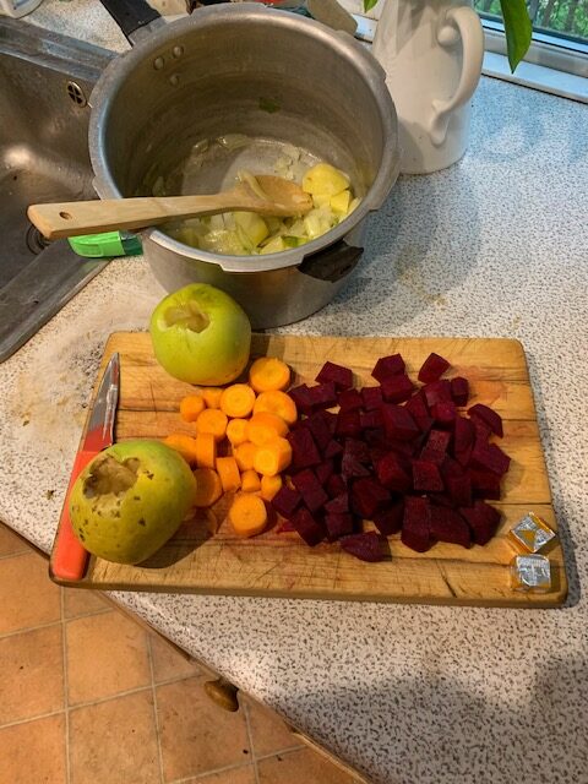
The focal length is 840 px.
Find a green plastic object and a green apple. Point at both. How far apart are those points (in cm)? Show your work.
Green plastic object: pixel (107, 245), depth ~ 76.8 cm
Green apple: pixel (131, 500), depth ~ 56.9 cm
Difference in the image plane ~ 21.6 cm
Depth difference = 76.8 - 56.9 = 19.9 cm
Total distance = sqrt(difference in the image plane**2 + depth difference**2) = sqrt(21.6**2 + 19.9**2) = 29.4 cm
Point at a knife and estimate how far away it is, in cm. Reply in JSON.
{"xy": [88, 450], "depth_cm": 65.5}
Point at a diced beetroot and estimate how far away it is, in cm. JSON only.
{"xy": [417, 523], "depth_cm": 61.2}
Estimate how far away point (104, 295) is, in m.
0.764
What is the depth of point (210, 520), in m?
0.634
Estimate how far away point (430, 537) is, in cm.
61.9
